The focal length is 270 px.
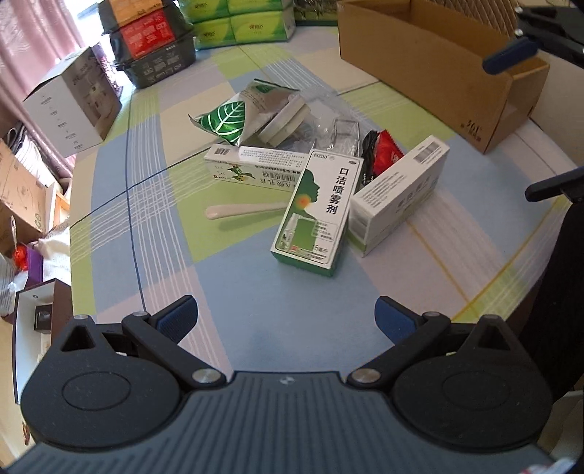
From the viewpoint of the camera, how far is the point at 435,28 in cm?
38.6

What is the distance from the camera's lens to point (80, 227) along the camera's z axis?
1.098 ft

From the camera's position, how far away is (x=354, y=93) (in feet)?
1.284

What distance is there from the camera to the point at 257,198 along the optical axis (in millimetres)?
309

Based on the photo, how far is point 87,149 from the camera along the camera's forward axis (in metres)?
0.433

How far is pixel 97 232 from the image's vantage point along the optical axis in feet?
1.063

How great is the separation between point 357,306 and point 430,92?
0.320 metres

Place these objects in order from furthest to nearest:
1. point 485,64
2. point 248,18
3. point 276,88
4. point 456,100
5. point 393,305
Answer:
point 248,18
point 276,88
point 456,100
point 485,64
point 393,305

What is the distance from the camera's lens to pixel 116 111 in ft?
1.547

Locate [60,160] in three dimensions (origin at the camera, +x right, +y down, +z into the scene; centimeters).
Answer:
(-136.2, -43.0, 117.2)

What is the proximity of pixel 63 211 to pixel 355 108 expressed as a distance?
4.494 feet

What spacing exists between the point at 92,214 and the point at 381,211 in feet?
1.311

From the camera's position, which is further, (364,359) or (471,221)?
(471,221)

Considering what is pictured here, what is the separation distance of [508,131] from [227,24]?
627 mm

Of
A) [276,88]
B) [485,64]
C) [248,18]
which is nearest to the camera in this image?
[485,64]

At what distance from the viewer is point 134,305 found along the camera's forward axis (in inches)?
10.27

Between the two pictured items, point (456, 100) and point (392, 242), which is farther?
point (456, 100)

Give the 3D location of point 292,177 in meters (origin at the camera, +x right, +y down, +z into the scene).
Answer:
(0.006, -0.058, 0.282)

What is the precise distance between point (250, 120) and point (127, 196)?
0.208 m

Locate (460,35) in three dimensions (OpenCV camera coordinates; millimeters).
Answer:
(343, -390, 347)

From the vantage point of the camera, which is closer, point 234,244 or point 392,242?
point 392,242

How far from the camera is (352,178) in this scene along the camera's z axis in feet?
0.803

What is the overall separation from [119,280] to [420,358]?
0.320 metres
